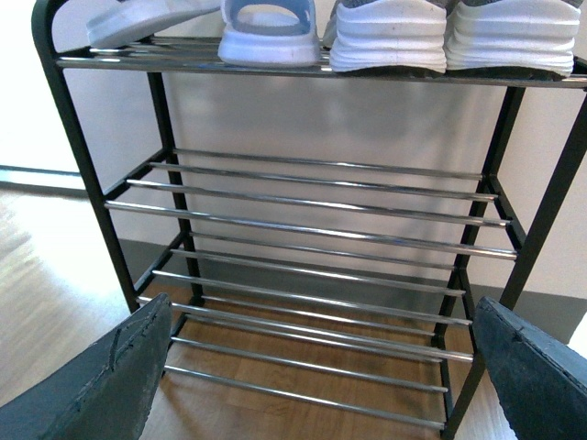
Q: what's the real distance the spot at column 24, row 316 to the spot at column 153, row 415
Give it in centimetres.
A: About 43.0 cm, straight-line.
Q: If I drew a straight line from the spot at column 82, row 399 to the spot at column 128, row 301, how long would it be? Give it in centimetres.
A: Approximately 55.7 cm.
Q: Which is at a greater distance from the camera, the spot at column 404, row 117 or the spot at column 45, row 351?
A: It would be the spot at column 45, row 351.
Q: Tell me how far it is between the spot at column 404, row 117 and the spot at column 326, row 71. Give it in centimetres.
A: They're about 27.0 cm apart.
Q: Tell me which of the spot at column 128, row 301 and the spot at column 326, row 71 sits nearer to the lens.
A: Pretty sure it's the spot at column 326, row 71.
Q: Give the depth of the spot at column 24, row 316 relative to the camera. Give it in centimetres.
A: Looks like 80.6 cm.
